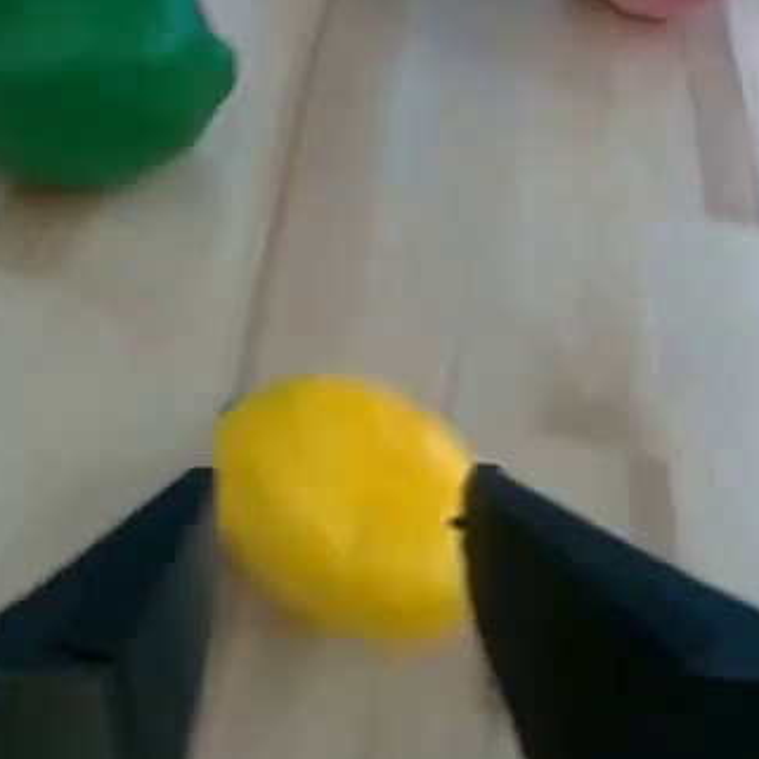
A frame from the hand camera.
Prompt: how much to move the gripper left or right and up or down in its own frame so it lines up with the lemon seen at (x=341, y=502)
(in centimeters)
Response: 0.1 to the right and 2.2 down

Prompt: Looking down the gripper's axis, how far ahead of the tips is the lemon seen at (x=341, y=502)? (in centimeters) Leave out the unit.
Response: 4.4

